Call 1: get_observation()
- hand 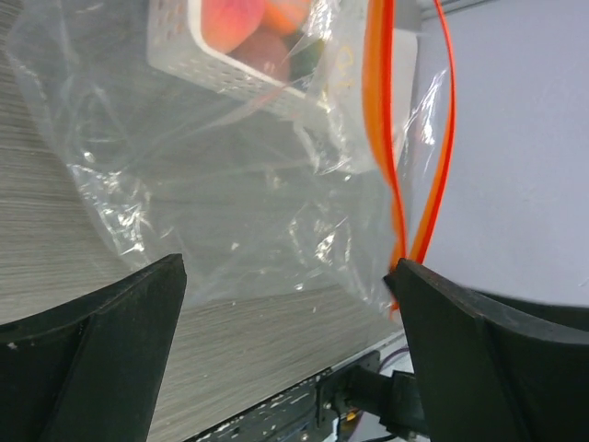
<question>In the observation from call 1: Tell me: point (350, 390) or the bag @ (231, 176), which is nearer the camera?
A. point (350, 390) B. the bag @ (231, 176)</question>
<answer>B</answer>
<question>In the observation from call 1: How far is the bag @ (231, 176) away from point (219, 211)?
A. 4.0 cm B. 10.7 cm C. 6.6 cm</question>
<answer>A</answer>
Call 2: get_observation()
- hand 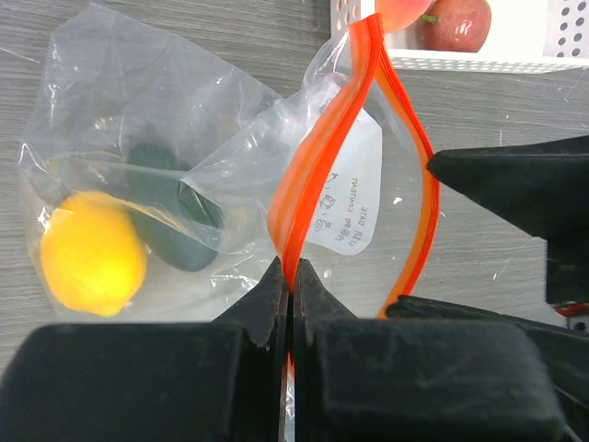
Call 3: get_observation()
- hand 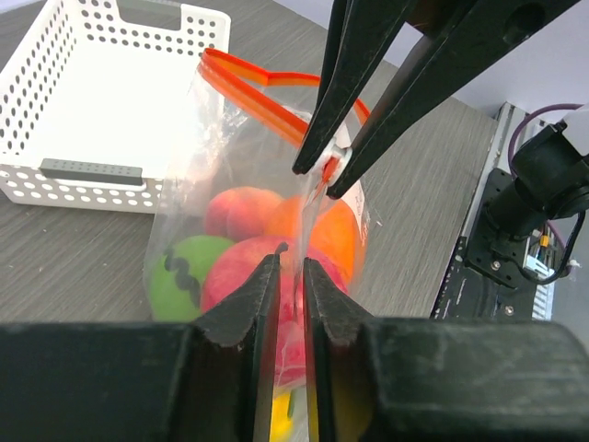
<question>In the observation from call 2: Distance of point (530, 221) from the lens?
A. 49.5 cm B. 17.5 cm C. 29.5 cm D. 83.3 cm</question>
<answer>B</answer>
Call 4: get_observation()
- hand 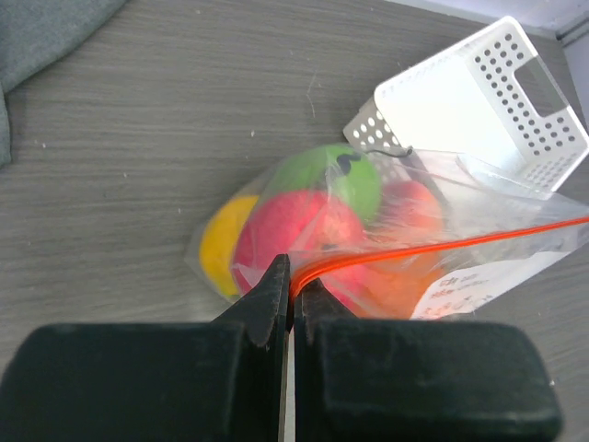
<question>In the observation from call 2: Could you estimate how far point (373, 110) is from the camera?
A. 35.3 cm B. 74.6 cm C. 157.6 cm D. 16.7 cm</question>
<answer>A</answer>
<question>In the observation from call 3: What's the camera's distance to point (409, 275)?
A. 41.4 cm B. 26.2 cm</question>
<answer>A</answer>
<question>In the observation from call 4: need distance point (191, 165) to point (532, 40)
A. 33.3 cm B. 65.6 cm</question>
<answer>B</answer>
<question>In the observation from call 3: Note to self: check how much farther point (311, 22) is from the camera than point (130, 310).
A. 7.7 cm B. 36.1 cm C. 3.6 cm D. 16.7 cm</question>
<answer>B</answer>
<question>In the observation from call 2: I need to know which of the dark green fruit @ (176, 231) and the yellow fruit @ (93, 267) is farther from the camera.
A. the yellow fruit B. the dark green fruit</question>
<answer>B</answer>
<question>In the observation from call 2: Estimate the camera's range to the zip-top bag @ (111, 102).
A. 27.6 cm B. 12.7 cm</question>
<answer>A</answer>
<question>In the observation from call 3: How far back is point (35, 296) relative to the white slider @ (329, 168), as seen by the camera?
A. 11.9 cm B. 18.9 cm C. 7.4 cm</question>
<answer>B</answer>
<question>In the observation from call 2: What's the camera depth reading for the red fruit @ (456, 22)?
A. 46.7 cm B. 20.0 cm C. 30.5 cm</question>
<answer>C</answer>
